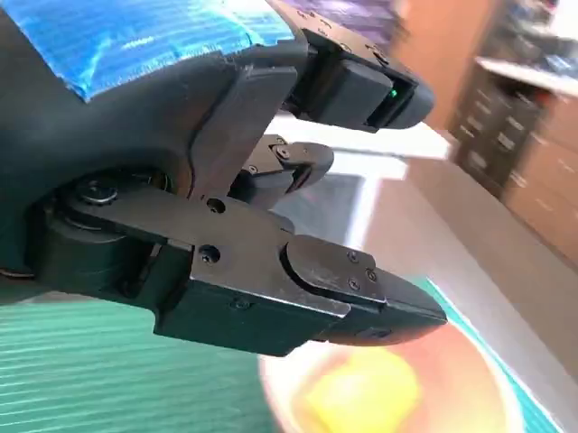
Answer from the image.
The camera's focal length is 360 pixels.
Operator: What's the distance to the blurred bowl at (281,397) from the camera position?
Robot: about 27 cm
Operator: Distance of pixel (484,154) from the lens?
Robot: about 264 cm
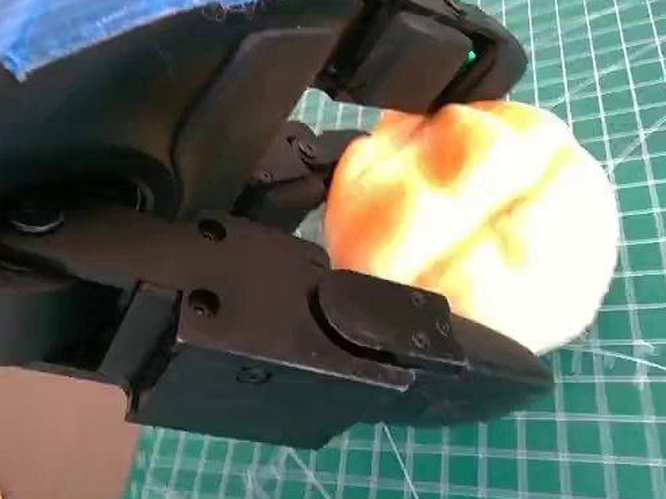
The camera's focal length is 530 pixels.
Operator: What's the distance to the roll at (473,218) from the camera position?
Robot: about 12 cm
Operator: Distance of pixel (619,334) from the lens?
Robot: about 13 cm
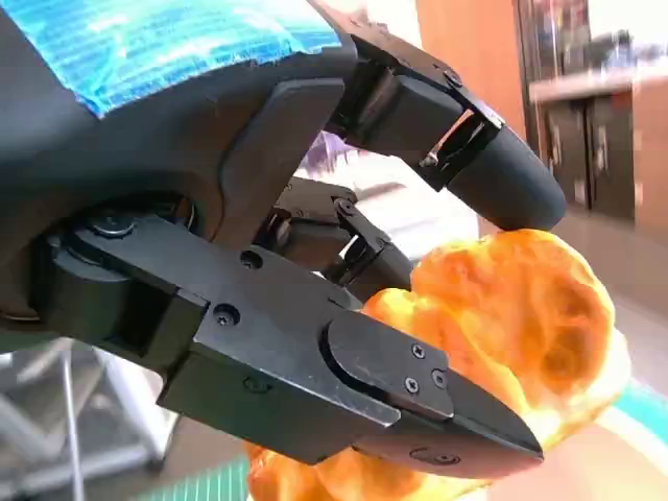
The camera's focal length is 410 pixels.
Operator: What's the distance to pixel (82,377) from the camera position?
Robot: about 108 cm
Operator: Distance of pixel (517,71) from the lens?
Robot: about 296 cm
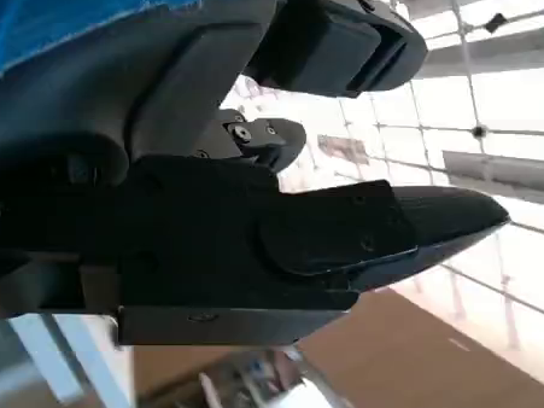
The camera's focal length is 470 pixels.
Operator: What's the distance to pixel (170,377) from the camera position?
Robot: about 340 cm
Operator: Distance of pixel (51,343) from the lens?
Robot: about 99 cm
